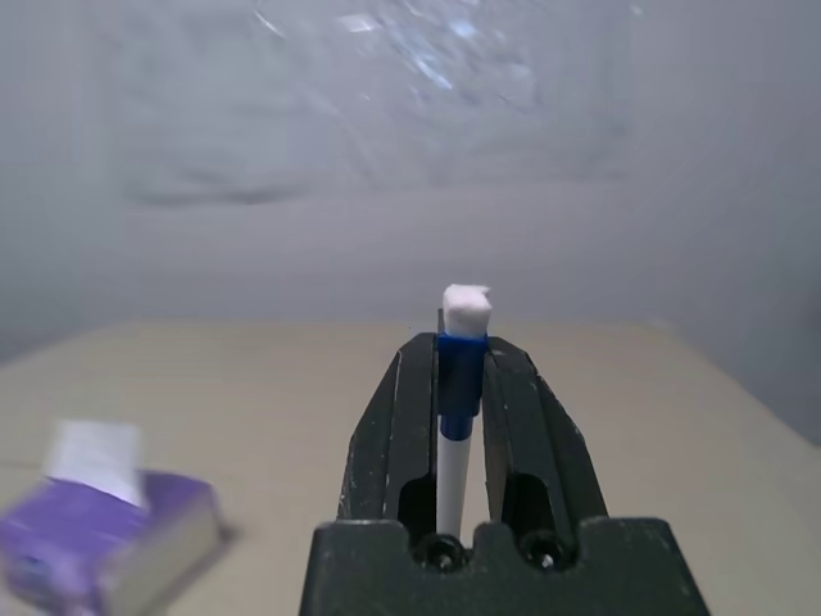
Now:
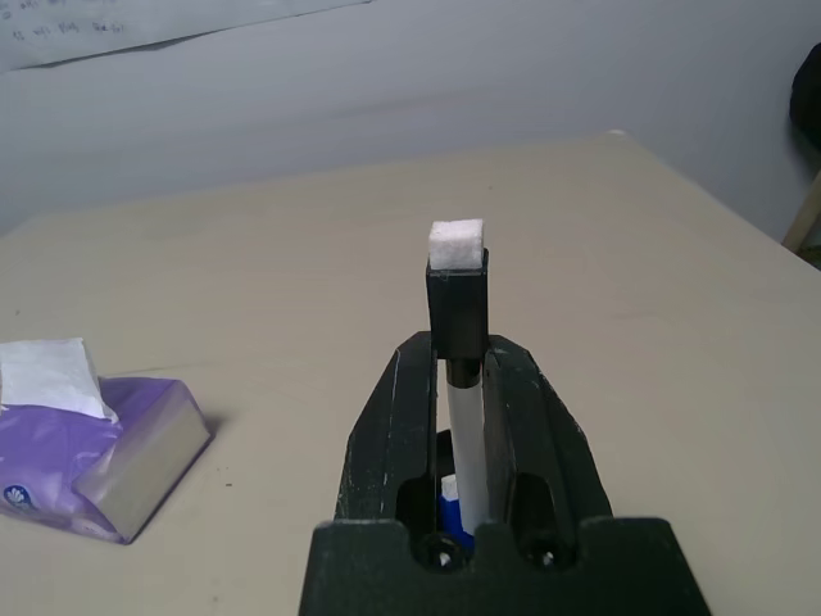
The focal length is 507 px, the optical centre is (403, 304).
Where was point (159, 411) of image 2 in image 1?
[185, 509]
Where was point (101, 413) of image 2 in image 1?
[135, 501]
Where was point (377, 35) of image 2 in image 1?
[435, 212]
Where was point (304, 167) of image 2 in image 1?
[351, 314]
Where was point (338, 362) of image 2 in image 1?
hidden
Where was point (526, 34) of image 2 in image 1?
[567, 227]
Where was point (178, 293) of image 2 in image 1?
[218, 408]
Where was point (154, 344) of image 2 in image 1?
[186, 451]
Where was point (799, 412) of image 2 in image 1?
out of view
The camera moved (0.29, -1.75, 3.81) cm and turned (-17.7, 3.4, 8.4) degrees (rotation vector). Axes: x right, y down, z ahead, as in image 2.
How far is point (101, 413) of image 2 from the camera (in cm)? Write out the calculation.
In image 1: (135, 501)
Lens distortion: small
With the camera's turn undone = (135, 501) rotated by (17.7, -3.4, -8.4) degrees = (138, 376)
Shift in x = 138 - 101 = 37 px
Pixels from centre = 138 - 403 = -265 px
Depth = (focal length * move right - pixels from centre * move ahead) / shift = (507 * 0.29 - (-265) * 3.81) / 37 = (147.03 - (-1009.65)) / 37 = 1156.68 / 37 = 31.3 cm
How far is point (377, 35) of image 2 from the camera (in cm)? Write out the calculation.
In image 1: (435, 212)
Lens distortion: small
With the camera's turn undone = (435, 212) rotated by (17.7, -3.4, -8.4) degrees = (379, 33)
Shift in x = 379 - 377 = 2 px, too small to triangulate
Depth ~ 121.2 cm
